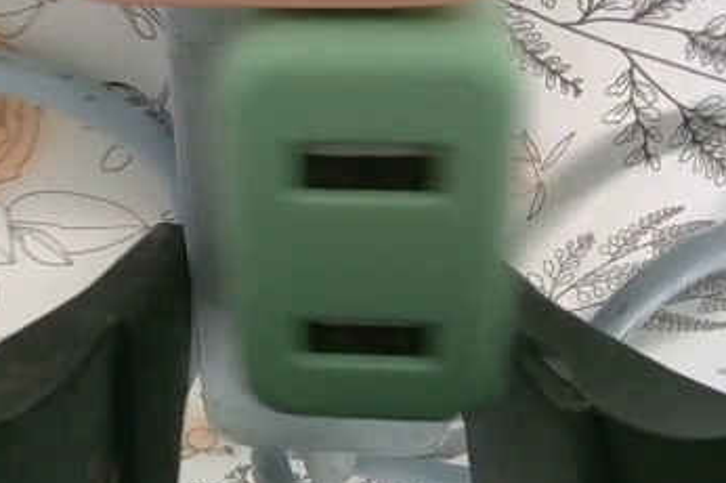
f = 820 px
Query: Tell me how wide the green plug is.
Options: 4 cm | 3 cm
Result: 3 cm
